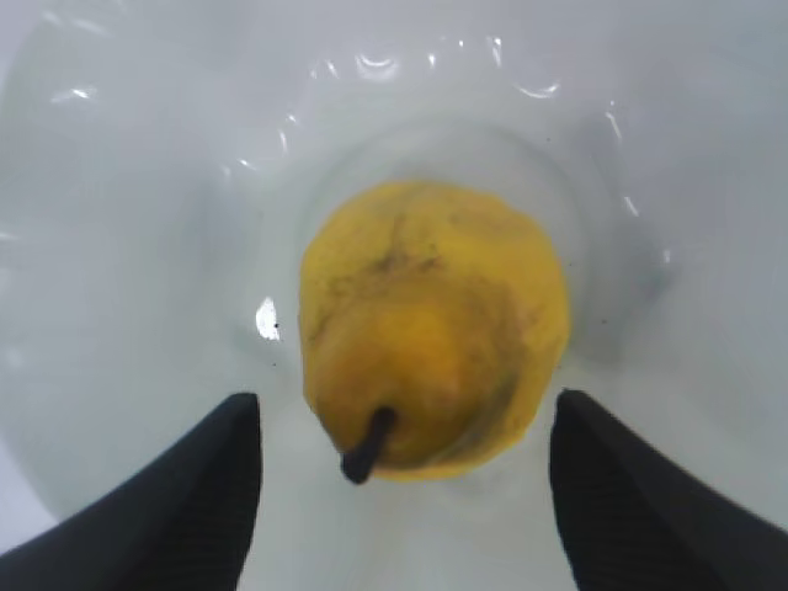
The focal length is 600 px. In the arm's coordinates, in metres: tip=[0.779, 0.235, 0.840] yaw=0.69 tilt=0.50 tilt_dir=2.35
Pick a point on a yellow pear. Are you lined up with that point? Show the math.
Yellow pear: at (434, 325)
Spot straight below the gripper: (406, 435)
Error right in the picture ~ 0.006 m
Error up in the picture ~ 0.021 m
Picture right, in the arm's axes = (cos(yaw), sin(yaw)) = (cos(0.69), sin(0.69)) = (0.771, 0.637)
Picture up, in the arm's axes = (-sin(yaw), cos(yaw)) = (-0.637, 0.771)
Move = error right * picture right + error up * picture up = 0.006 * (0.771, 0.637) + 0.021 * (-0.637, 0.771) = (-0.009, 0.020) m
Target = tip + move = (0.779, 0.235) + (-0.009, 0.020) = (0.770, 0.255) m
Length of the move = sqrt((-0.009)**2 + 0.020**2) = 0.022 m
Lined up (within 0.02 m)? 0.022 >= 0.02, so no
